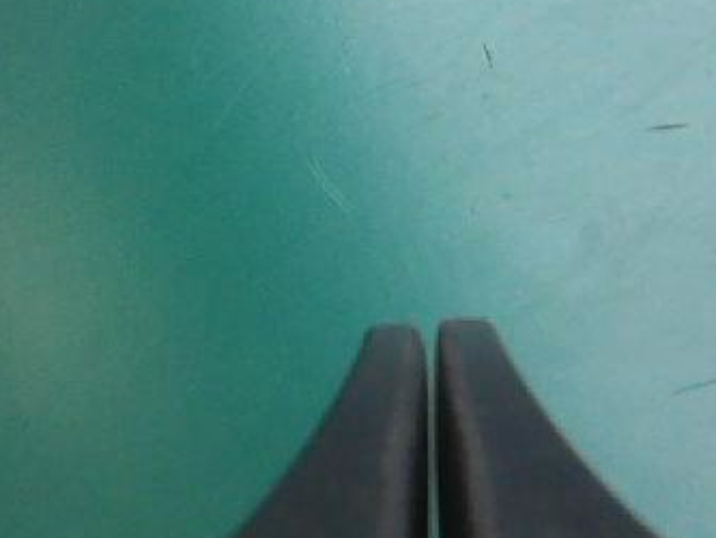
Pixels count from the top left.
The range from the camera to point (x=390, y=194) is 27 centimetres.
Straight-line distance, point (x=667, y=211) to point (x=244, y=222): 11 centimetres.
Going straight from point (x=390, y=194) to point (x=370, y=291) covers 3 centimetres.
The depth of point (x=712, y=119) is 26 centimetres.
